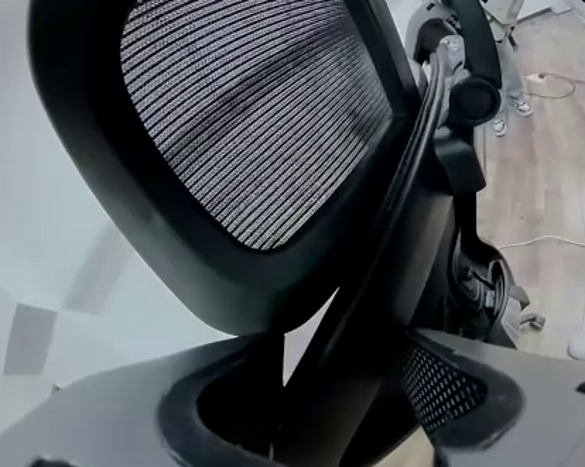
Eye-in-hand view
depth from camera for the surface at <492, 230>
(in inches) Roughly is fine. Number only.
32
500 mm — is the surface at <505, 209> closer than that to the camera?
No
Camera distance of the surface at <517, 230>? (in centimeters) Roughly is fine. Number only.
70
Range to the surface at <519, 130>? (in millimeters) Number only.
865
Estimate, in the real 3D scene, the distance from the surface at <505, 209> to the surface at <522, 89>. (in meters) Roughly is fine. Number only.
1.09
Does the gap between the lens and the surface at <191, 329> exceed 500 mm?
Yes
